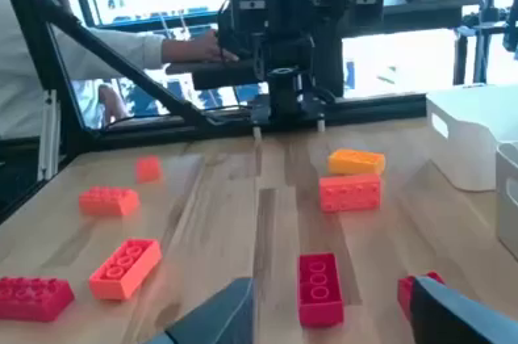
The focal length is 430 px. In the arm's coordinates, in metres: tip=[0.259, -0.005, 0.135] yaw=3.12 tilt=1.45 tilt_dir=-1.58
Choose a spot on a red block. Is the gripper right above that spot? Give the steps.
Red block: pixel (24, 298)
Where the gripper would land: below the picture
Offset right in the picture ≈ -0.245 m
Offset up in the picture ≈ 0.185 m
Picture right, in the arm's axes = (cos(yaw), sin(yaw)) = (cos(3.12), sin(3.12)) = (-1.000, 0.022)
Picture up, in the arm's axes = (-sin(yaw), cos(yaw)) = (-0.022, -1.000)
Move = offset right · picture right + offset up · picture up = -0.245 · (-1.000, 0.022) + 0.185 · (-0.022, -1.000) = (0.241, -0.190) m
Target = tip + move = (0.259, -0.005) + (0.241, -0.190) = (0.500, -0.195) m
Length of the move = √(0.241² + (-0.190)²) = 0.307 m
Lined up (within 0.02 m)? 0.307 ≥ 0.02, so no
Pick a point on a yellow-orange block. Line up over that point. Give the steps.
Yellow-orange block: pixel (349, 162)
Where the gripper would land: below the picture
Offset right in the picture ≈ 0.039 m
Offset up in the picture ≈ 0.388 m
Picture right, in the arm's axes = (cos(yaw), sin(yaw)) = (cos(3.12), sin(3.12)) = (-1.000, 0.022)
Picture up, in the arm's axes = (-sin(yaw), cos(yaw)) = (-0.022, -1.000)
Move = offset right · picture right + offset up · picture up = 0.039 · (-1.000, 0.022) + 0.388 · (-0.022, -1.000) = (-0.048, -0.387) m
Target = tip + move = (0.259, -0.005) + (-0.048, -0.387) = (0.211, -0.392) m
Length of the move = √((-0.048)² + (-0.387)²) = 0.390 m
Already lined up (within 0.02 m)? 0.390 ≥ 0.02, so no
